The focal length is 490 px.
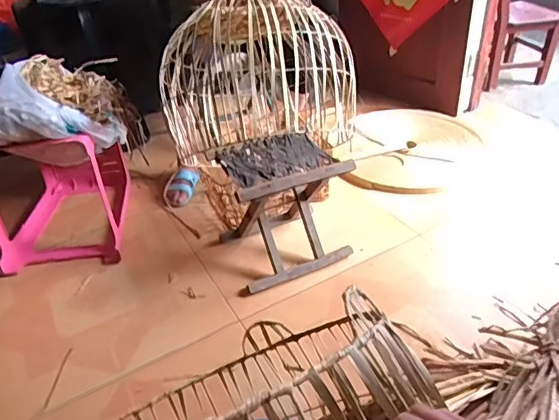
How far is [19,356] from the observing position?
3.843ft

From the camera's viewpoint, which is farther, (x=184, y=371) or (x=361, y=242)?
(x=361, y=242)

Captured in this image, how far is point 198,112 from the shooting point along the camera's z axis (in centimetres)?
140.5

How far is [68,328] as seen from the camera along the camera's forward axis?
4.060 feet

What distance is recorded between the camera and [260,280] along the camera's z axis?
4.294ft

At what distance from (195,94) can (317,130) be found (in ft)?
1.305

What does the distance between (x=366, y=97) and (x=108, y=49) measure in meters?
1.125

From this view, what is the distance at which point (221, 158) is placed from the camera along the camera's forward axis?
4.191 ft

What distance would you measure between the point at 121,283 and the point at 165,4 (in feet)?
3.563

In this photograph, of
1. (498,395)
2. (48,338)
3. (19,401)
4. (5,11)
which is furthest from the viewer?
(5,11)

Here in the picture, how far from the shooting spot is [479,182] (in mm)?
1805

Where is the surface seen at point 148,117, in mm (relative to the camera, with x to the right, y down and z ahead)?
(-558, -393, 2112)

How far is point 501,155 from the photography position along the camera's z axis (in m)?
1.805

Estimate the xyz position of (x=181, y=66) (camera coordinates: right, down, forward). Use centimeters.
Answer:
(-26.8, -39.1, 135.1)

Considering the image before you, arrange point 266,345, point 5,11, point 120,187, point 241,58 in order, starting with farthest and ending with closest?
1. point 5,11
2. point 120,187
3. point 241,58
4. point 266,345

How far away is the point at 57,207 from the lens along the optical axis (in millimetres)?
1600

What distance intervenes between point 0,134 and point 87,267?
0.431 m

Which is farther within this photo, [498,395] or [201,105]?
[201,105]

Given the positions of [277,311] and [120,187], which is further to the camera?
[120,187]

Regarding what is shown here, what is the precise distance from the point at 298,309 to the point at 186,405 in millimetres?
462

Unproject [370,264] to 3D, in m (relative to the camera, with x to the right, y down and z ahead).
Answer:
(0.248, 0.148, 1.352)

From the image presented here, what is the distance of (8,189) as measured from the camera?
70.05 inches

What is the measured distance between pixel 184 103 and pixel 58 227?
22.24 inches
